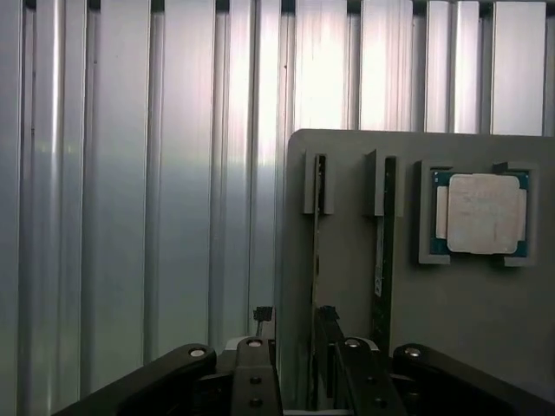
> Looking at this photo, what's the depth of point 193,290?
7.9 in.
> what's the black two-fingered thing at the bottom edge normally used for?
gripping and picking up objects
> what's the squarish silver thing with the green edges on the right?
It's a computer processor (CPU).
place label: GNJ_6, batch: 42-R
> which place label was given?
The place label is GNJ_6.
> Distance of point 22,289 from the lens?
8.0 in.
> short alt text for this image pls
Robot gripper over computer parts in grey holders
